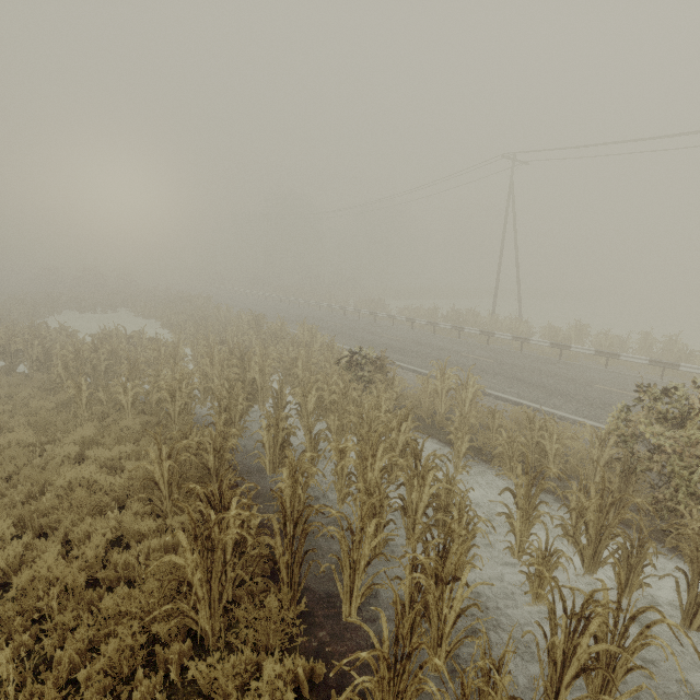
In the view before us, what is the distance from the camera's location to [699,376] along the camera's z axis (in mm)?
15742

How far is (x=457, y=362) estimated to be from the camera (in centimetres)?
1614

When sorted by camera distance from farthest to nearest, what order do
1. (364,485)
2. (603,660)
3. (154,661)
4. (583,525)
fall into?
1. (583,525)
2. (364,485)
3. (154,661)
4. (603,660)

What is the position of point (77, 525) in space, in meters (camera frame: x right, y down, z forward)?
(-4.77, 3.07, 6.12)

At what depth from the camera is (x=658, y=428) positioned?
6312 mm

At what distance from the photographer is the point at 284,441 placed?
7.84 m

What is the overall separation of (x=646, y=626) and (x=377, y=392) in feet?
21.3

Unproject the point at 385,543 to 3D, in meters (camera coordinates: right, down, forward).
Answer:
(0.59, 3.20, 5.80)

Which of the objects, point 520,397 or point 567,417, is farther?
point 520,397

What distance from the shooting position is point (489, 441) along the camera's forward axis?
29.8 ft

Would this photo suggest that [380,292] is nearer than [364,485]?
No

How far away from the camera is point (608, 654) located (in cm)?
367

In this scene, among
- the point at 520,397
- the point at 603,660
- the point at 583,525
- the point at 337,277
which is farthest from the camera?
the point at 337,277

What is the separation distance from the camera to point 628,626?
11.8 ft

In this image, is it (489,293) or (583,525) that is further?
(489,293)

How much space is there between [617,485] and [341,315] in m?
25.9

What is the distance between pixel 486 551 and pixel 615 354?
14.0 m
